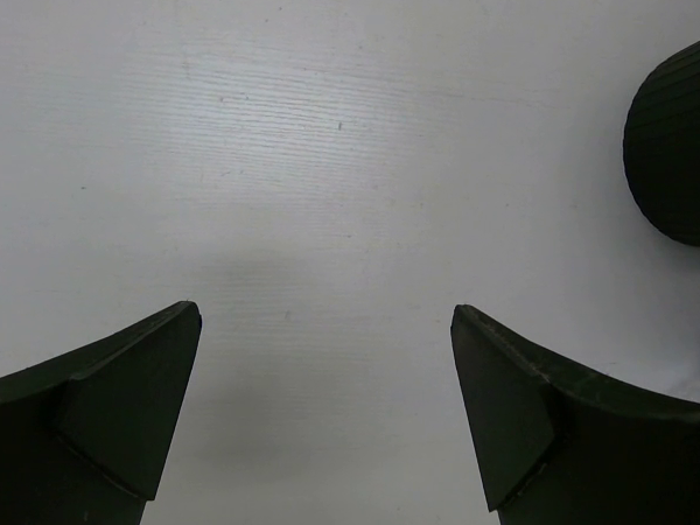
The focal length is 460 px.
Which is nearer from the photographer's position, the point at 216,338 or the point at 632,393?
the point at 632,393

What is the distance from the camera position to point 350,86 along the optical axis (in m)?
0.352

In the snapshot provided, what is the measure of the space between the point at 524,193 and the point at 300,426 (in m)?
0.267

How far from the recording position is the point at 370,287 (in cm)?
36.6

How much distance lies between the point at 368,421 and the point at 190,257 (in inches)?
7.55

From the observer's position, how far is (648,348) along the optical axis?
42.7cm

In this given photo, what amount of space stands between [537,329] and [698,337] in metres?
0.172

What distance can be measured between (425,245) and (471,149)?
88mm

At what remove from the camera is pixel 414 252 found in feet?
1.219

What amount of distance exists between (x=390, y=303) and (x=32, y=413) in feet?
1.021

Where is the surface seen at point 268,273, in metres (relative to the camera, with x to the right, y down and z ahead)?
(-0.062, 0.008, 0.348)

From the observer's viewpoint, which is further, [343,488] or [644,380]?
[644,380]

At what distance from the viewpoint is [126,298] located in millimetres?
327

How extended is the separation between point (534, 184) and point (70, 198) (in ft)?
1.187

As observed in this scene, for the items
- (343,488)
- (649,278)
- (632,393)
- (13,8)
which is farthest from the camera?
(649,278)

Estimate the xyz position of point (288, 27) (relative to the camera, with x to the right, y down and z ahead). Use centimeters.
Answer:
(-4.6, -17.5, 33.9)

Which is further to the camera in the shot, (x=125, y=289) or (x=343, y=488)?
(x=343, y=488)

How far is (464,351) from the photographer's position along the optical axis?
0.445 feet

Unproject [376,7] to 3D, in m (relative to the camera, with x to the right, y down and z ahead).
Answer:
(0.020, -0.197, 0.352)

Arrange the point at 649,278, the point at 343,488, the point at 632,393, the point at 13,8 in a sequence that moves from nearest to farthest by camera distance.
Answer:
the point at 632,393 < the point at 13,8 < the point at 343,488 < the point at 649,278

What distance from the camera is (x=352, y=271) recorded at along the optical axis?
0.362 meters

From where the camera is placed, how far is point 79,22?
309 millimetres

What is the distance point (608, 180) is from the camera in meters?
0.406
